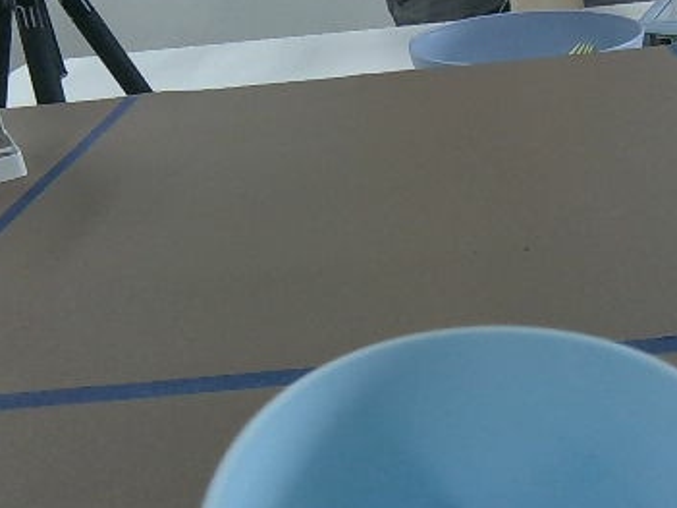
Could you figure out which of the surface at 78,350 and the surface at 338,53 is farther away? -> The surface at 338,53
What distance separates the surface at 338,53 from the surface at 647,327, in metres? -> About 0.954 m
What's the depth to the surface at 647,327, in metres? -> About 0.303 m
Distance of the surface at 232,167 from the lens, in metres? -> About 0.514 m
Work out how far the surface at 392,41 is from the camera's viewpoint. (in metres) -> About 1.230 m
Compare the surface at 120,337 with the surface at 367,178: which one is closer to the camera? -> The surface at 120,337
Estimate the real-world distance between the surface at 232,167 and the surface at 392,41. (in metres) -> About 0.768 m
